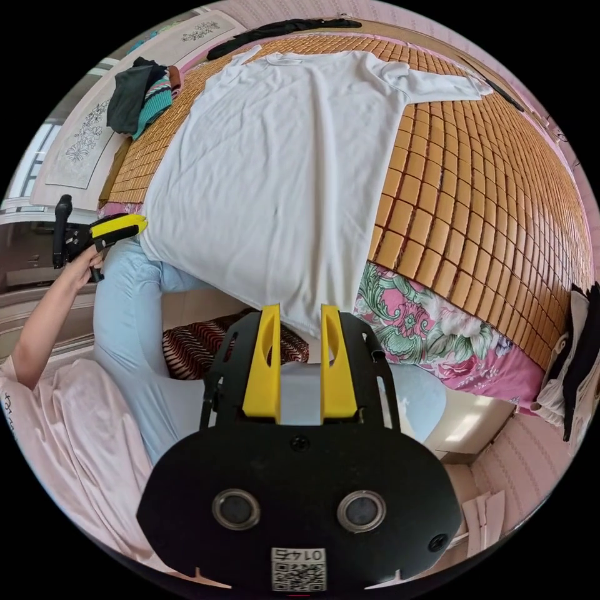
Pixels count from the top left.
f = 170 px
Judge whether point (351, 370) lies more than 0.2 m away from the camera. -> No.
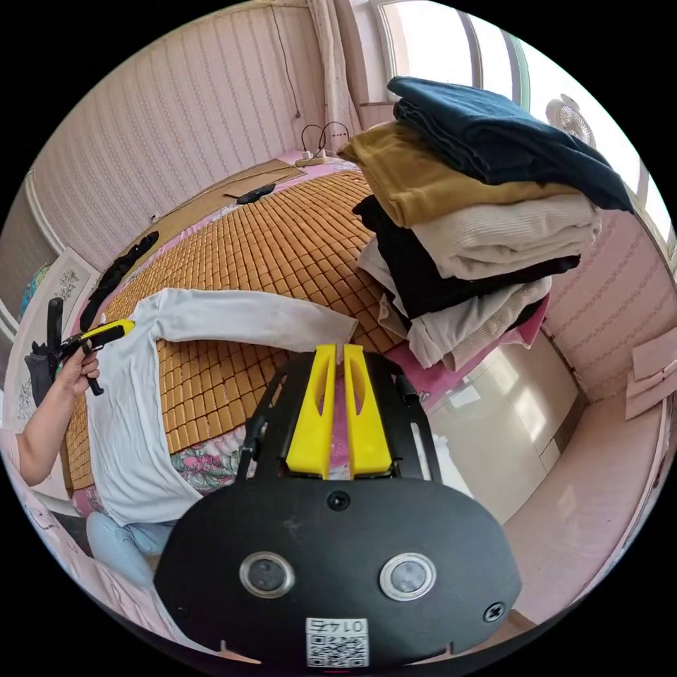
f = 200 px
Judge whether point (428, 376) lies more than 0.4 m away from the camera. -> No.
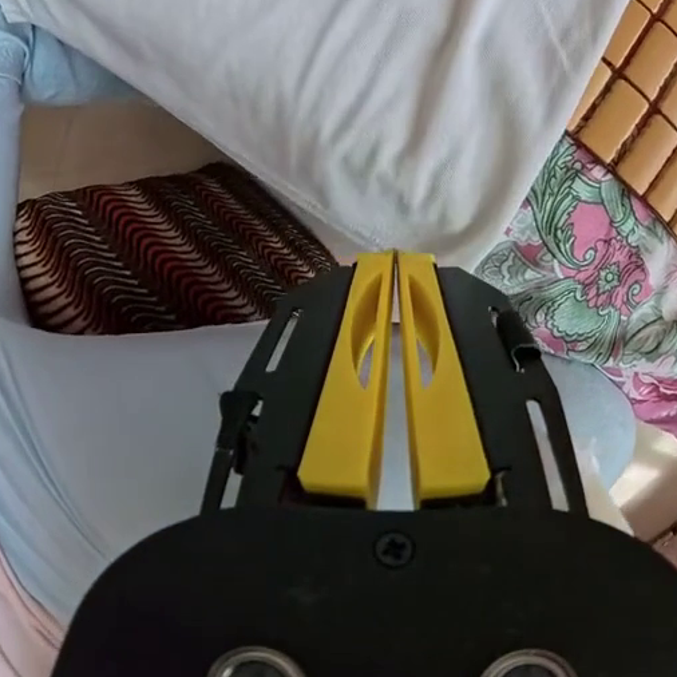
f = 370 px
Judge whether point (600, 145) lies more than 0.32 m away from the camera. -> No.
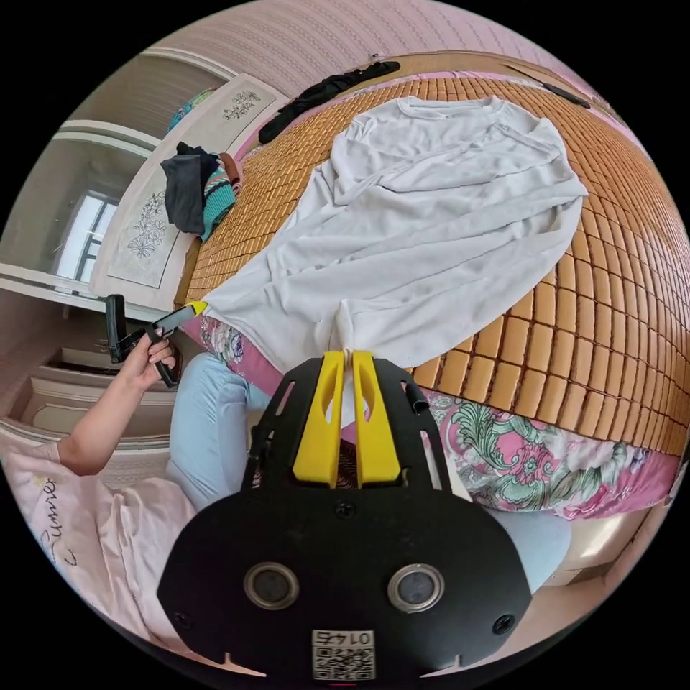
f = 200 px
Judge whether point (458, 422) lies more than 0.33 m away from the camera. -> No.
